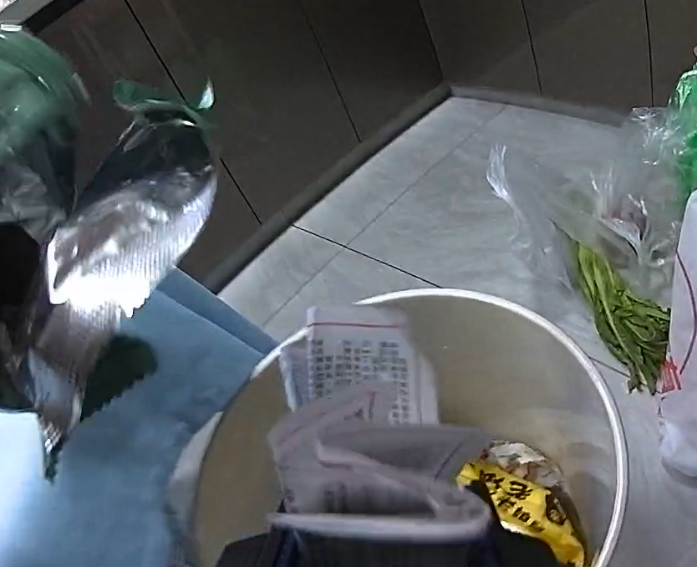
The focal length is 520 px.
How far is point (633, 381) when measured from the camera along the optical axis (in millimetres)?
662

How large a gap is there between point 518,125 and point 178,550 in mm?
1273

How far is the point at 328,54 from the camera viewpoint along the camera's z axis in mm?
1147

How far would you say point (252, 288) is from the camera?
113.4cm

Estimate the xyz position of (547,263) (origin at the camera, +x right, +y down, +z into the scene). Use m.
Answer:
(0.333, -0.042, 0.823)

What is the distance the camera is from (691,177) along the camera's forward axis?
22.35 inches

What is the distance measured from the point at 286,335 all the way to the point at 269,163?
1.364 ft

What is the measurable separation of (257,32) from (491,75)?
0.633m

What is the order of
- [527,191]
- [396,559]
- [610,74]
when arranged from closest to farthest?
[396,559] → [527,191] → [610,74]

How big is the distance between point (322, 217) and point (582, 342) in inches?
27.21

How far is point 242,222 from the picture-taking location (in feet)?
3.822

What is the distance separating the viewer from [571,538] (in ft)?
0.860

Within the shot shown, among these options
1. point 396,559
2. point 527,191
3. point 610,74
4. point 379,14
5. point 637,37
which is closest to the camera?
point 396,559

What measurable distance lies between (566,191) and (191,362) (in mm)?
715

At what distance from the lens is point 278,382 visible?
0.901ft

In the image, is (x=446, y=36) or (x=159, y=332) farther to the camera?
(x=446, y=36)

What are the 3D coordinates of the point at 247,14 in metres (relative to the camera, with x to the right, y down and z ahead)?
(-0.220, -0.580, 0.981)

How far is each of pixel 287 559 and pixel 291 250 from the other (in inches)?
43.70

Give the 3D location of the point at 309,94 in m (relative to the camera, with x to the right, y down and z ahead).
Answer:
(-0.096, -0.449, 1.158)

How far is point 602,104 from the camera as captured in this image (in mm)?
1078

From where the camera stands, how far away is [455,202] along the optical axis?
1.094 m

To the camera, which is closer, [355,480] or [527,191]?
[355,480]
